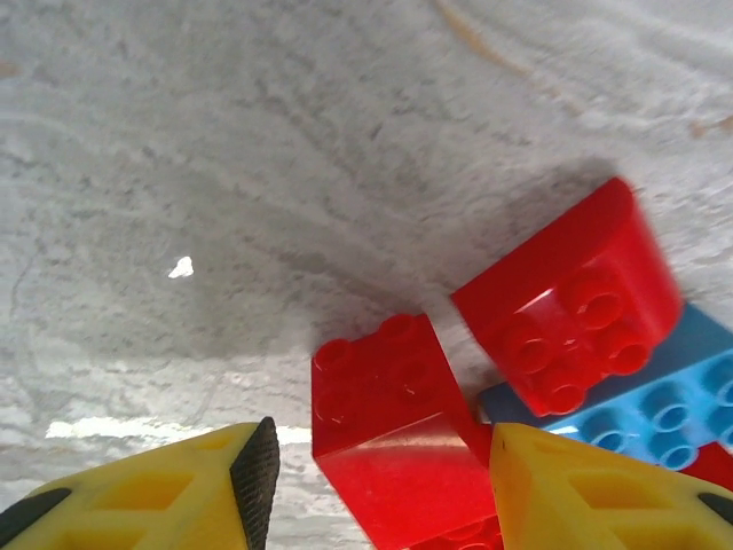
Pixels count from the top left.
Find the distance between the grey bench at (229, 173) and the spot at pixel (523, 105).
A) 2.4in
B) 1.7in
A
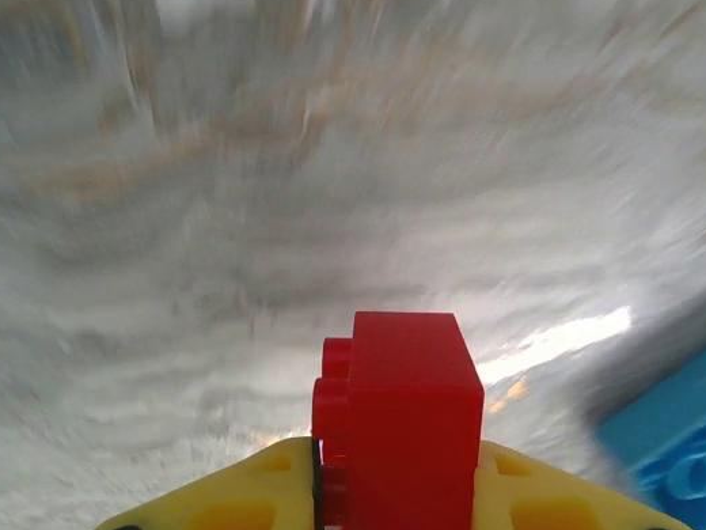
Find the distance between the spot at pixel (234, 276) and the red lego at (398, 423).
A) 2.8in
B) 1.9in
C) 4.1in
A
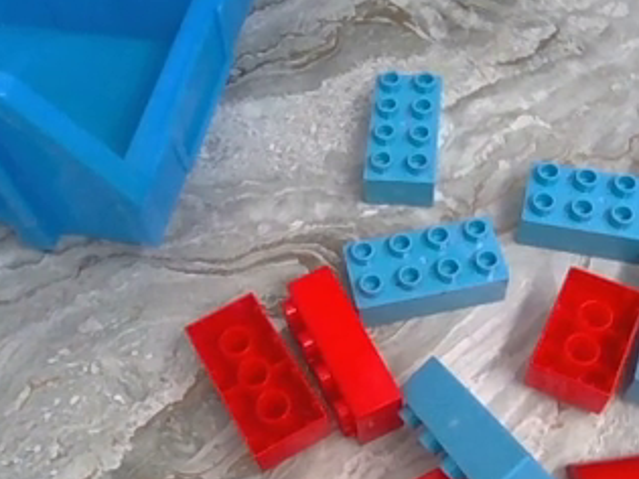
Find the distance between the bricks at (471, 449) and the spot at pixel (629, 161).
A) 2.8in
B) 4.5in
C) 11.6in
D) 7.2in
D
